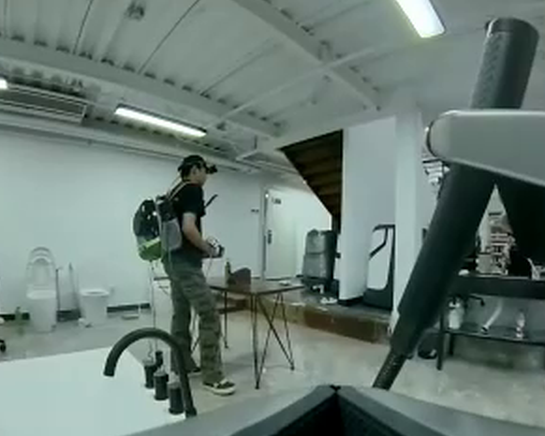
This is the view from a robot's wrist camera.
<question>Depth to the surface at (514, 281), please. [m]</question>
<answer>1.66 m</answer>
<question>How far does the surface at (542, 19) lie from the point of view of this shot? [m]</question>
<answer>1.42 m</answer>
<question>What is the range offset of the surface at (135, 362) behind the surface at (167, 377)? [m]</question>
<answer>0.28 m</answer>
